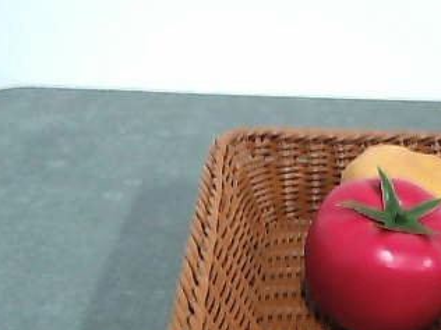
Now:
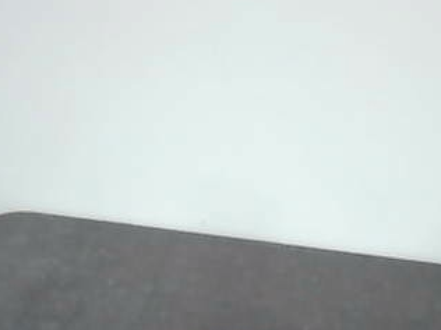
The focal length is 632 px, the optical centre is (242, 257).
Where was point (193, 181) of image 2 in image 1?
[204, 28]
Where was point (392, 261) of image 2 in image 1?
[434, 103]
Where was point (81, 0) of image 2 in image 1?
out of view
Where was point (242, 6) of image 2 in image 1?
out of view
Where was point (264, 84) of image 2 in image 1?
out of view
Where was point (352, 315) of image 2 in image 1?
hidden
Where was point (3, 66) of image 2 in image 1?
out of view
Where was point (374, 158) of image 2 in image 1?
out of view
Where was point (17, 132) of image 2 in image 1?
out of view
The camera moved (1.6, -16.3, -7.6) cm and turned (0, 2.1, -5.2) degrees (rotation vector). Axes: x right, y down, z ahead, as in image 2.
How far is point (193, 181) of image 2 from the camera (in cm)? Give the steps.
Match in image 1: (204, 28)
Lens distortion: small
Corrected for the turn = (204, 28) rotated by (0, -2.1, 5.2) degrees = (202, 24)
Parallax in y = 24 - 181 = -157 px
Pixels from centre = 24 - 257 = -233 px
Depth = (focal length * move down - pixels from centre * move ahead) / parallax = (632 * (-16.3) - (-233) * (-7.6)) / (-157) = (-10301.6 - 1770.8) / (-157) = -12072.4 / (-157) = 76.9 cm
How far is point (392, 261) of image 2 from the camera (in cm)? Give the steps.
Match in image 1: (434, 103)
Lens distortion: small
Corrected for the turn = (434, 103) rotated by (0, -2.1, 5.2) degrees = (422, 121)
Parallax in y = 121 - 261 = -140 px
Pixels from centre = 121 - 257 = -136 px
Depth = (focal length * move down - pixels from centre * move ahead) / parallax = (632 * (-16.3) - (-136) * (-7.6)) / (-140) = (-10301.6 - 1033.6) / (-140) = -11335.2 / (-140) = 81.0 cm
